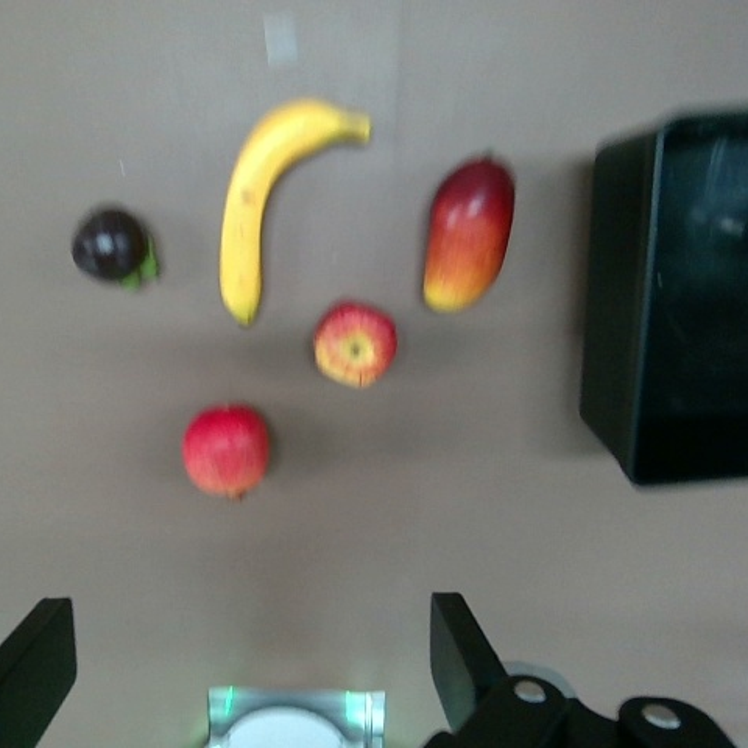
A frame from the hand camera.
which direction does the banana need to be dragged to reach the box seen at (x=694, y=296), right or left?
right
Where is the apple relative to the box seen at (x=694, y=296) in the image, left or right?
left
When the banana is moved to the apple, is the motion up or down in the image?
down
Is the apple less than 4.9 centimeters in width? (Y/N)
N
